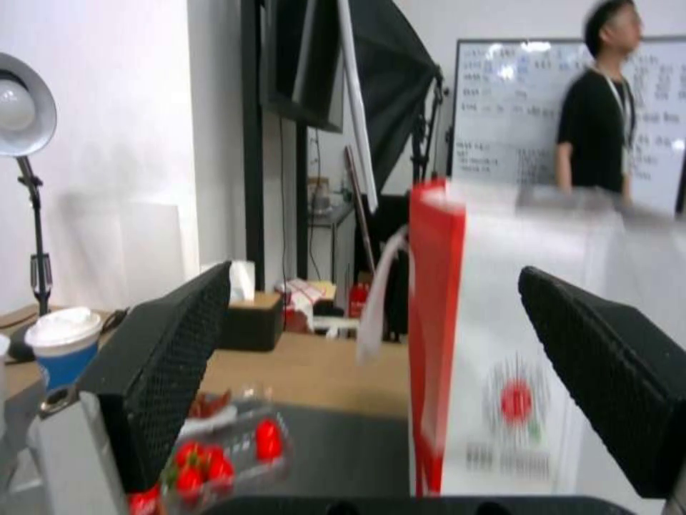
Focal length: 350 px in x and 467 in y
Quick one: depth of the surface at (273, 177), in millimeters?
About 1139 millimeters.
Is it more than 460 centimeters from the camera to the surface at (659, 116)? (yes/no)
no
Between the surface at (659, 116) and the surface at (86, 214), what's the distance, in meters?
Roughly 3.113 meters in a straight line.
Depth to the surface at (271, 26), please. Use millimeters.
About 707 millimeters from the camera.
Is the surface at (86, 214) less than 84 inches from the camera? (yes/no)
yes
